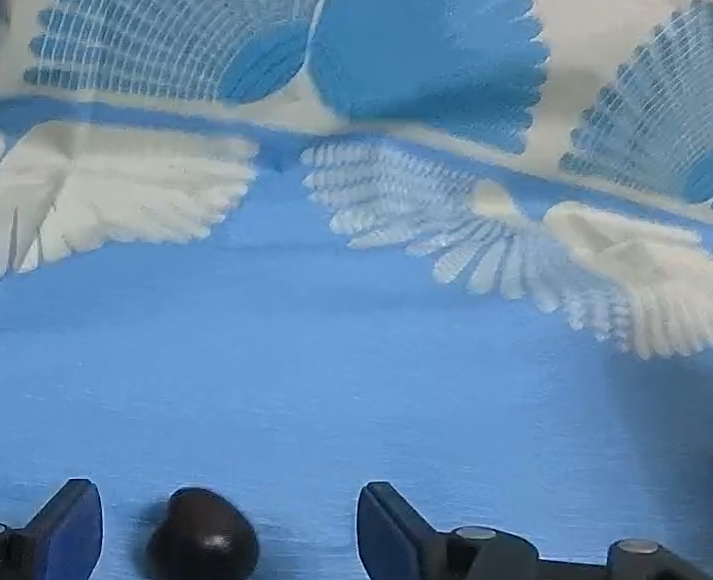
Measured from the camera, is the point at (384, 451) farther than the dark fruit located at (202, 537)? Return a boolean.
true
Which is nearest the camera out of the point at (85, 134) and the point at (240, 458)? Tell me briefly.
Going with the point at (240, 458).
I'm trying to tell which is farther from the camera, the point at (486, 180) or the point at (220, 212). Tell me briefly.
That's the point at (486, 180).
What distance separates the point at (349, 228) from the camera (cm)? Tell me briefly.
Looks like 36.6cm.
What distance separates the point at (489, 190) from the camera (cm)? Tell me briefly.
42.8cm, roughly.
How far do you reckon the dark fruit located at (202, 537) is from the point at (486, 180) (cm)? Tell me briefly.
Estimated: 30.3cm.
